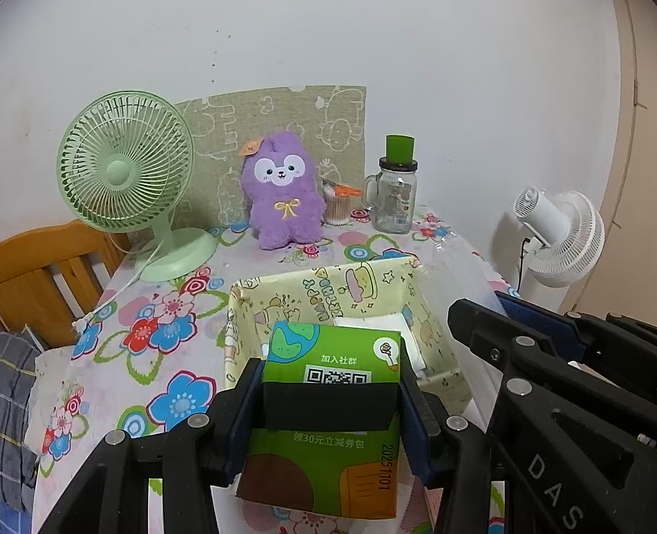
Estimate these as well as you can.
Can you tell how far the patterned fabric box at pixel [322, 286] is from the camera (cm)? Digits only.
29.6
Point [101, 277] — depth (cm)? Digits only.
58.3
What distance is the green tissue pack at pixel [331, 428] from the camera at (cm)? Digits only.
8.4
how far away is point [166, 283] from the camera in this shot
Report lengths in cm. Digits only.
44.5
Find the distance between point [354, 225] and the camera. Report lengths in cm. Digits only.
59.3
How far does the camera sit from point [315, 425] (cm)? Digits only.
8.4
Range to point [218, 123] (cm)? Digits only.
50.0
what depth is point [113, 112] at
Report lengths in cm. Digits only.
26.4
